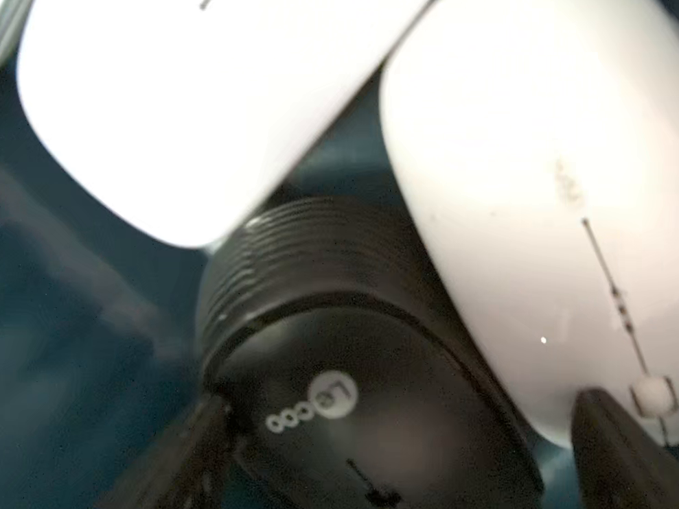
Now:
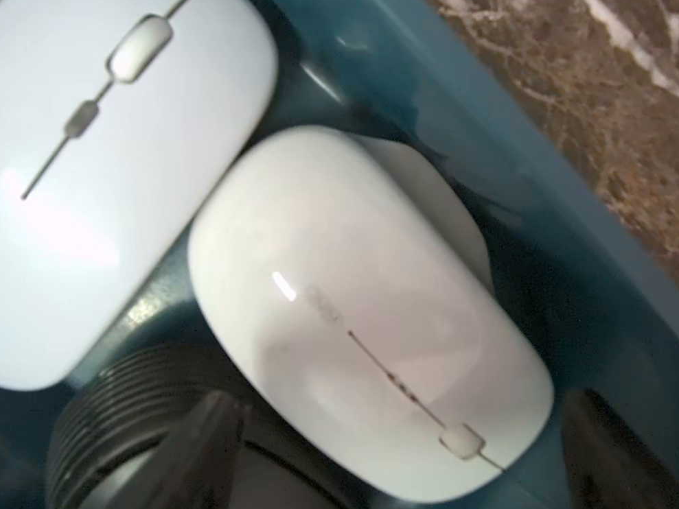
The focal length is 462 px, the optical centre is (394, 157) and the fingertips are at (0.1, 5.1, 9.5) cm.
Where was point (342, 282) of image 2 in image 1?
[595, 149]
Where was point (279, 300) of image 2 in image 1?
[506, 162]
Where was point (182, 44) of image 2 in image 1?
out of view
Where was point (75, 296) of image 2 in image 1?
[250, 137]
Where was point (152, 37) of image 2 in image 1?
out of view
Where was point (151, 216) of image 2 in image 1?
[346, 43]
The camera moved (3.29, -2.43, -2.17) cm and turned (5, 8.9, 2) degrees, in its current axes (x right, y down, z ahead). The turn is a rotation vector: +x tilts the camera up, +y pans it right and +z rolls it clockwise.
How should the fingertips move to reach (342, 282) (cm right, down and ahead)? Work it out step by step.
Match in image 1: (595, 149)
Lens distortion: small
With the camera's turn undone = (595, 149) rotated by (-5, -8.9, -2) degrees = (515, 183)
Disparity in x = 515 - 342 = 173 px
Pixels from centre = 515 - 394 = 121 px
Depth = (focal length · move right - pixels from centre · move ahead) / disparity = (462 · 3.29 - 121 · (-2.17)) / 173 = (1519.98 - (-262.57)) / 173 = 1782.55 / 173 = 10.3 cm
Right of the camera ≈ -1.2 cm
Down from the camera ≈ 2.6 cm
Offset = (right, down, depth) - fingertips = (-1.2, 2.6, 10.3) - (0.1, 5.1, 9.5) = (-1.3, -2.5, 0.8) cm
If I closed now, would that point be between the fingertips? no
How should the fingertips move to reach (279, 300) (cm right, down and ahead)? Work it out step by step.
Match in image 1: (506, 162)
Lens distortion: small
With the camera's turn undone = (506, 162) rotated by (-5, -8.9, -2) degrees = (433, 199)
Disparity in x = 433 - 279 = 154 px
Pixels from centre = 433 - 394 = 39 px
Depth = (focal length · move right - pixels from centre · move ahead) / disparity = (462 · 3.29 - 39 · (-2.17)) / 154 = (1519.98 - (-84.63)) / 154 = 1604.61 / 154 = 10.4 cm
Right of the camera ≈ -2.6 cm
Down from the camera ≈ 3.0 cm
Offset = (right, down, depth) - fingertips = (-2.6, 3.0, 10.4) - (0.1, 5.1, 9.5) = (-2.7, -2.1, 0.9) cm
If I closed now, would that point be between the fingertips? no
